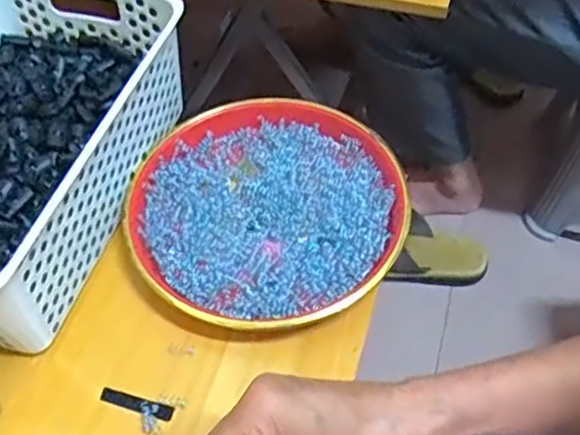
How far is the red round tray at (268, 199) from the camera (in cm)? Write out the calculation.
Endpoints: (122, 210), (411, 210)
Physical size ≈ 23.2 cm
Apparent size = 411 − 122 = 289 px
Focal length ≈ 650 px
Depth = focal length × physical size ÷ apparent size = 650 × 23.2 ÷ 289 = 52.2 cm
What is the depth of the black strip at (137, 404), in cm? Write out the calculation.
Endpoints: (101, 392), (173, 415)
Physical size ≈ 5.2 cm
Apparent size = √((173 − 101)² + (415 − 392)²) = 76 px
Depth = focal length × physical size ÷ apparent size = 650 × 5.2 ÷ 76 = 44.5 cm
